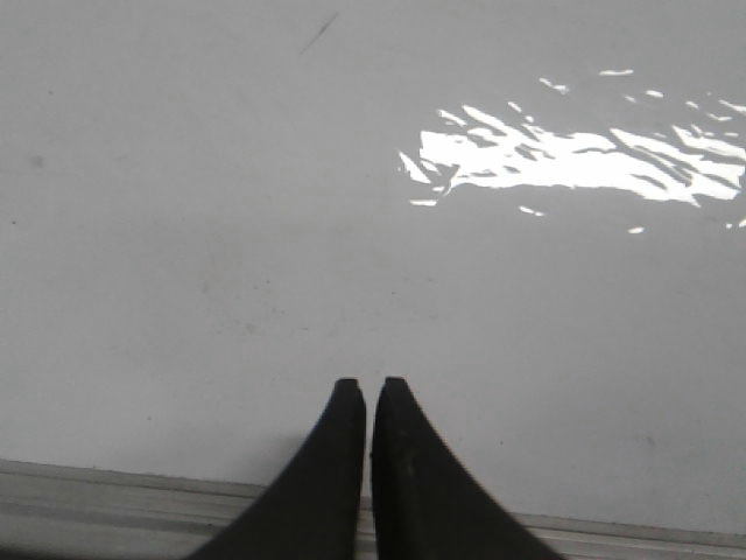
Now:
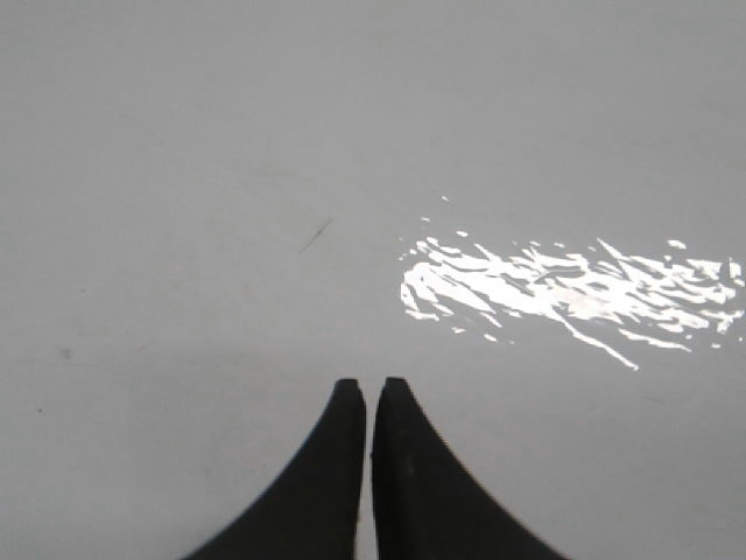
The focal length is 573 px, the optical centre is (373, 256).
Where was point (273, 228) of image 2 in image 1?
[268, 19]
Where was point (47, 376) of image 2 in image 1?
[18, 185]
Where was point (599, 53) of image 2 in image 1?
out of view
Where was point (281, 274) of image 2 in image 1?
[279, 75]
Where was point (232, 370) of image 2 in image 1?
[226, 182]
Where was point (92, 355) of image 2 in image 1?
[67, 163]
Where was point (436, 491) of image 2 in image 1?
on the gripper
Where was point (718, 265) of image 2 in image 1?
out of view
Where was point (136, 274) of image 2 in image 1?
[110, 72]
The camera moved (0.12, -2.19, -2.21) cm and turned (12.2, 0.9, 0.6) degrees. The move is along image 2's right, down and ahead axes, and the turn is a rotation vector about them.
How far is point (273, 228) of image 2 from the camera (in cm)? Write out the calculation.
Same point in image 1: (268, 19)
Lens distortion: small
Without the rotation = (268, 19) rotated by (-12.2, -0.9, -0.6) degrees = (264, 153)
Shift in y = 153 - 228 = -75 px
Pixels from centre = 153 - 256 = -103 px
Depth = (focal length * move down - pixels from centre * move ahead) / shift = (573 * (-2.19) - (-103) * (-2.21)) / (-75) = (-1254.87 - 227.63) / (-75) = -1482.5 / (-75) = 19.8 cm
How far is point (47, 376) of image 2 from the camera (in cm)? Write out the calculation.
Same point in image 1: (18, 185)
Lens distortion: small
Without the rotation = (18, 185) rotated by (-12.2, -0.9, -0.6) degrees = (6, 311)
Shift in y = 311 - 376 = -65 px
Pixels from centre = 311 - 256 = 55 px
Depth = (focal length * move down - pixels from centre * move ahead) / shift = (573 * (-2.19) - 55 * (-2.21)) / (-65) = (-1254.87 - (-121.55)) / (-65) = -1133.32 / (-65) = 17.4 cm
